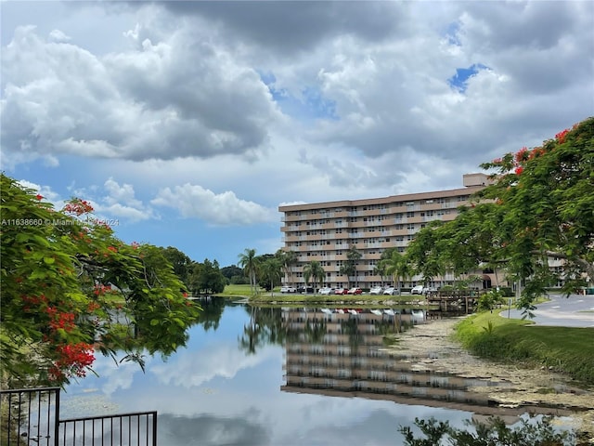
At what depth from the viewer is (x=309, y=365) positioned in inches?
1153

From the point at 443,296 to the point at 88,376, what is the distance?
5667 centimetres

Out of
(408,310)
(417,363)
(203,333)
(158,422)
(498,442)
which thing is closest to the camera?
(498,442)

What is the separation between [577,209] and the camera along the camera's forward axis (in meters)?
16.5

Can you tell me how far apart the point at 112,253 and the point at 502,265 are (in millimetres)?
21930

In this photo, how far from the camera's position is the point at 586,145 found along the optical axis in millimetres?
19422

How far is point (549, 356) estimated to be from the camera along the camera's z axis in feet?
78.1

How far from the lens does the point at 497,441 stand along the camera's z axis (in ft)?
48.3

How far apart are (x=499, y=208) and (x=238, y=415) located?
41.8 ft

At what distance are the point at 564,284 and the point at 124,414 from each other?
21.2 meters

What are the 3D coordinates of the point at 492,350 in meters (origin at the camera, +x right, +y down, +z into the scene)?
(10.68, 6.98, 28.70)

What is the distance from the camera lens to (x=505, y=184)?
25.1m

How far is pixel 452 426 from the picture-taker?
1667 centimetres

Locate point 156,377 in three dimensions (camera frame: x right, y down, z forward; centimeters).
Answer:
(-716, 787, 2673)

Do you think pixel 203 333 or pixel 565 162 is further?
pixel 203 333

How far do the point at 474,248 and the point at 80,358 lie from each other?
20.1 metres

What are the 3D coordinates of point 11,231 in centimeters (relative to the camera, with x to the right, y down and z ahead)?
(-409, 13, 753)

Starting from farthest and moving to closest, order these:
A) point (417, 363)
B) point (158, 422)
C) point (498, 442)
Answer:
point (417, 363) > point (158, 422) > point (498, 442)

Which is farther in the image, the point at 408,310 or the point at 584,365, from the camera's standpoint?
the point at 408,310

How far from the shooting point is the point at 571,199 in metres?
18.2

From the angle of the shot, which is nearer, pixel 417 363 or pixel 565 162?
pixel 565 162

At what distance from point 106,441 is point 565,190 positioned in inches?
667

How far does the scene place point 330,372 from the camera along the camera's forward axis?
26.9 m
